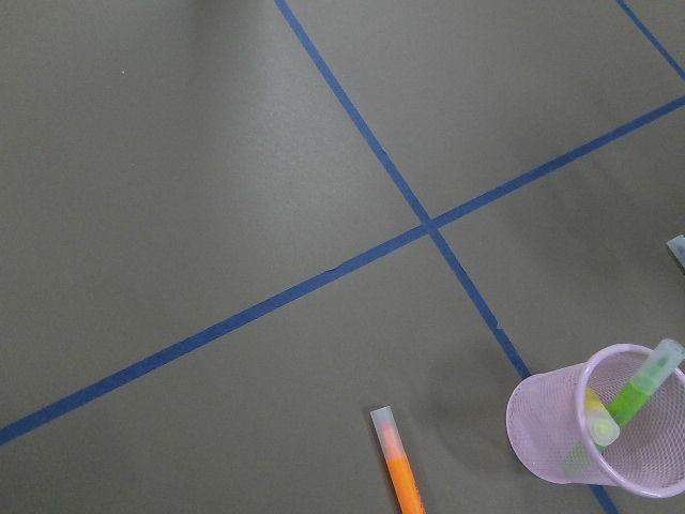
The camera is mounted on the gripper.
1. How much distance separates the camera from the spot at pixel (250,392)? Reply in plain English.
0.361 metres.
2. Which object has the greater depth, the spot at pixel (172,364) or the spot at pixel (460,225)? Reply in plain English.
It would be the spot at pixel (460,225).
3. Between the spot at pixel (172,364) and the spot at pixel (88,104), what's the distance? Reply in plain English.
0.235 metres
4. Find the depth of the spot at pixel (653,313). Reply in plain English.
0.450 metres.
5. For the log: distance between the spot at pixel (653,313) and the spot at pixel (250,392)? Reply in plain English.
approx 0.364 metres
